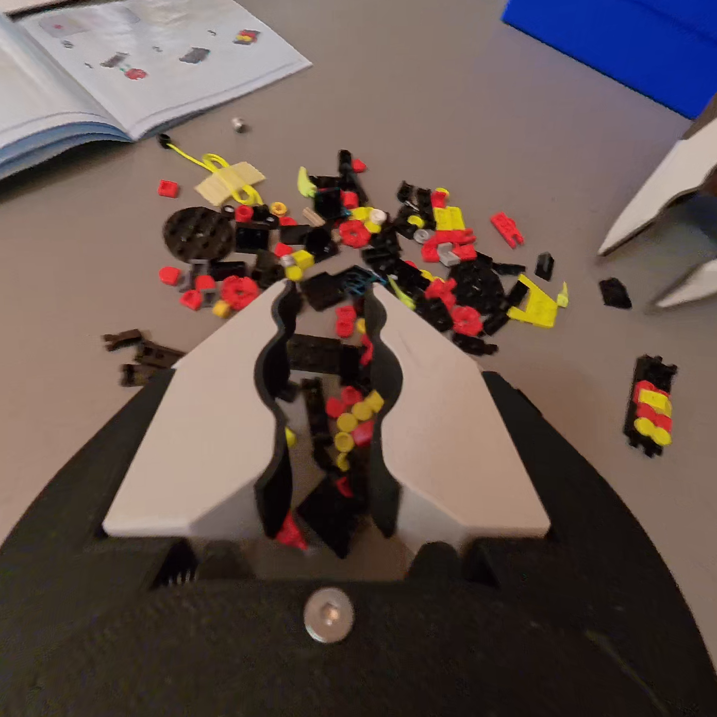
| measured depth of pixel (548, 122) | 30.7 centimetres |
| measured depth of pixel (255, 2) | 27.5 centimetres |
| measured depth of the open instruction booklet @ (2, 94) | 16.4 centimetres |
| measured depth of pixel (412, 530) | 7.4 centimetres |
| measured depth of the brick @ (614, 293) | 24.5 centimetres |
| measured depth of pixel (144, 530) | 6.3 centimetres |
